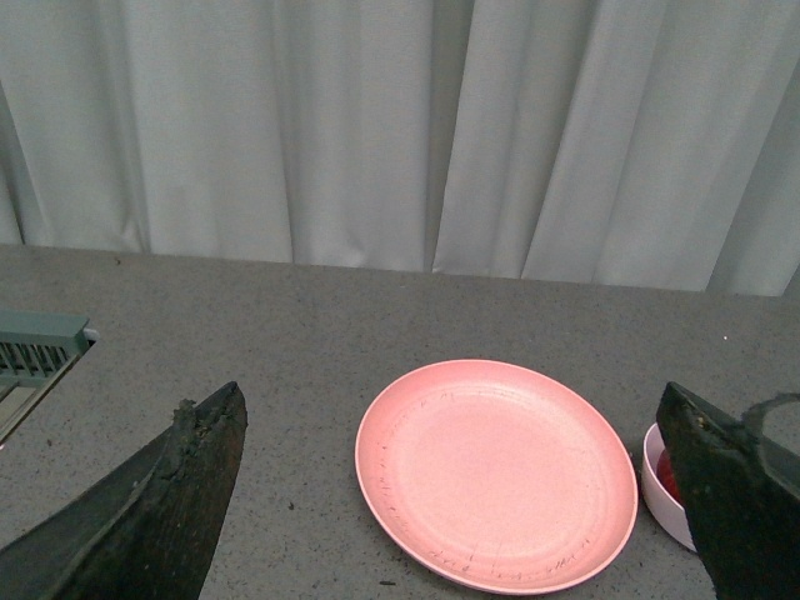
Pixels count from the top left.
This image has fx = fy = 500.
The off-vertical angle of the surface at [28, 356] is 0°.
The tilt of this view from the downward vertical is 57°.
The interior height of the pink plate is 2.3 cm.
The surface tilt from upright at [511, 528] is 88°.
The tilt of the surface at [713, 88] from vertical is 3°.
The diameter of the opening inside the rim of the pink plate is 21.5 cm.
